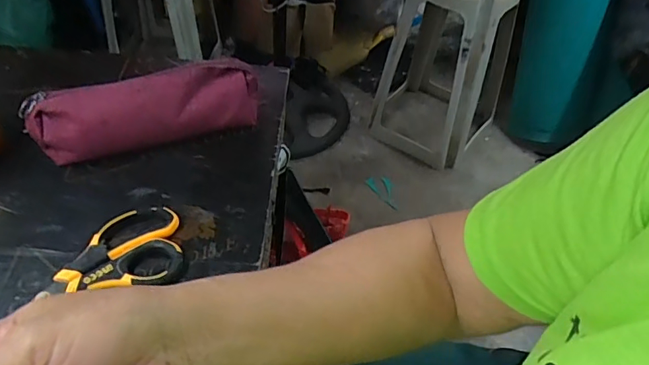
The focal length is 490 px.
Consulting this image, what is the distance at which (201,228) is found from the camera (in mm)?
457

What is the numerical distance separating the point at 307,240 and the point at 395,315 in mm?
474

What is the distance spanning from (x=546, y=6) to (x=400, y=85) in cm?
62.1

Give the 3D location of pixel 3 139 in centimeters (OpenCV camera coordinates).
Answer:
(-33.3, -4.4, 50.5)

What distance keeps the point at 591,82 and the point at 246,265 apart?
1.412 metres

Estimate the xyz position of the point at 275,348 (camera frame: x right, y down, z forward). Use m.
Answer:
(-0.027, 0.091, 0.267)

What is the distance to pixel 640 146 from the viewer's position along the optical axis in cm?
20.5

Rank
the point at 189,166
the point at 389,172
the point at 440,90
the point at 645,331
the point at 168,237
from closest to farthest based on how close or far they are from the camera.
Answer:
1. the point at 645,331
2. the point at 168,237
3. the point at 189,166
4. the point at 389,172
5. the point at 440,90

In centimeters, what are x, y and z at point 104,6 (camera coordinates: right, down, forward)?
(-84.5, -67.8, 187.5)

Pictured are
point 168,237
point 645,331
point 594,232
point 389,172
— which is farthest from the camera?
point 389,172

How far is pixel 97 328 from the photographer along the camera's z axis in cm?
21.0

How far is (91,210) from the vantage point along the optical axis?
0.463 metres

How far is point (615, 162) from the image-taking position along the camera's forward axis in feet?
0.706

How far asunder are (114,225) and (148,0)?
1.886 metres

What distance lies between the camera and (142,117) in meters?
0.509

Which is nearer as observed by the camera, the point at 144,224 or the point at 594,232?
the point at 594,232

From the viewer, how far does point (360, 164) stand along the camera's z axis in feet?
5.180

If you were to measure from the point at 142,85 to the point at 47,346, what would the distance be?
0.351 meters

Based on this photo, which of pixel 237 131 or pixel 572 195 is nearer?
pixel 572 195

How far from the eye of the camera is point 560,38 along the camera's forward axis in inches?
52.40

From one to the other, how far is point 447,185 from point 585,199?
1271 millimetres

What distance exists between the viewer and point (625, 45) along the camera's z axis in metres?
1.405

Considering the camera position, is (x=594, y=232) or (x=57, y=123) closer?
(x=594, y=232)
